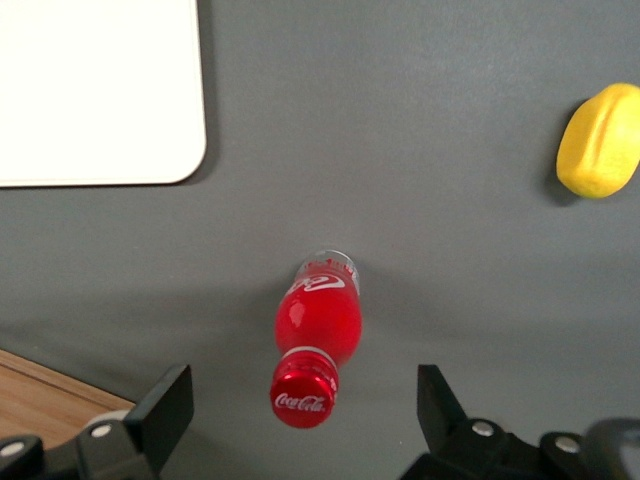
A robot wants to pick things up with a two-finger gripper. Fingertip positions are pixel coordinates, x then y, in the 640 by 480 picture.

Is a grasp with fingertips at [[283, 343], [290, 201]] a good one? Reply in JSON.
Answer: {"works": false, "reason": "finger_hits_object"}

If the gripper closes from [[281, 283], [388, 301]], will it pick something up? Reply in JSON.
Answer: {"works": false, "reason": "misses"}

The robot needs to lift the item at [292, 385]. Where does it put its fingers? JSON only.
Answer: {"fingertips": [[255, 356], [359, 373]]}

